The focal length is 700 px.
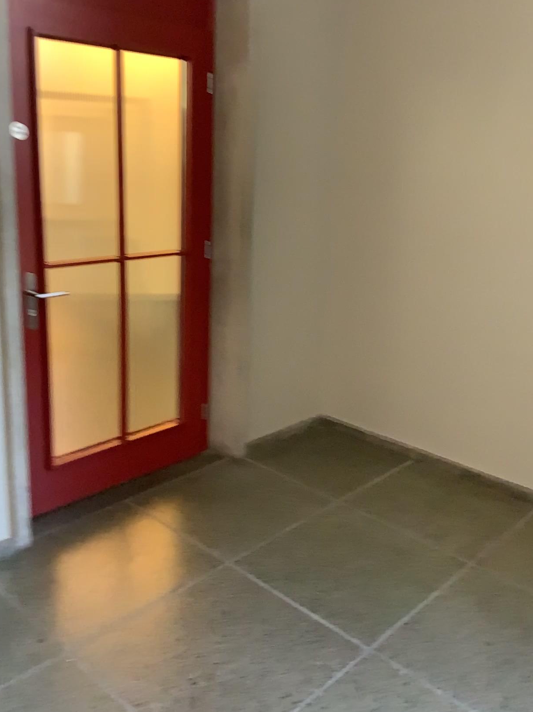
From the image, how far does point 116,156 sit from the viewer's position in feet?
9.63

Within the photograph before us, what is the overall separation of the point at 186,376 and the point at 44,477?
0.86 meters

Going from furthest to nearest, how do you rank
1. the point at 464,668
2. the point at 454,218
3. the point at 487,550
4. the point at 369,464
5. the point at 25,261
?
the point at 369,464
the point at 454,218
the point at 487,550
the point at 25,261
the point at 464,668

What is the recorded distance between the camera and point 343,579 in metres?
2.73

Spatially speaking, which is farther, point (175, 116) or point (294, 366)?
point (294, 366)

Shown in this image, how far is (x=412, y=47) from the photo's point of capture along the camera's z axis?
11.1ft

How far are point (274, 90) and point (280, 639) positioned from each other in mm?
2453

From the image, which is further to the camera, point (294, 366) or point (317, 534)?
point (294, 366)

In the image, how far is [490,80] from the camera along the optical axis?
3142 millimetres

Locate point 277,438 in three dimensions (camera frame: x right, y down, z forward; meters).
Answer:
(0.06, 0.46, 3.95)

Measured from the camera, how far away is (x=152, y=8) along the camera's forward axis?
9.58 feet

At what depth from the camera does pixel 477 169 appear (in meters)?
3.27

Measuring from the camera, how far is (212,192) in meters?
3.37

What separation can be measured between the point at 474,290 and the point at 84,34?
2.10m

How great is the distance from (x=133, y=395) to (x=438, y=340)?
157 cm

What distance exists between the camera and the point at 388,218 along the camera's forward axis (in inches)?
144

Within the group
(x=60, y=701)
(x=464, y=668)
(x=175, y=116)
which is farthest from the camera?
(x=175, y=116)

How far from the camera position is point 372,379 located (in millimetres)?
3914

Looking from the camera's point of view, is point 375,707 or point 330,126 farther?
point 330,126

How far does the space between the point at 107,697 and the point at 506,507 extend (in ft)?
6.64

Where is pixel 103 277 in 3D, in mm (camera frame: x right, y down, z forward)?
(-720, -346, 3065)

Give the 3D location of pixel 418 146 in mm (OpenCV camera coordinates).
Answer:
(764, -1050, 3459)

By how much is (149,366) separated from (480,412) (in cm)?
166
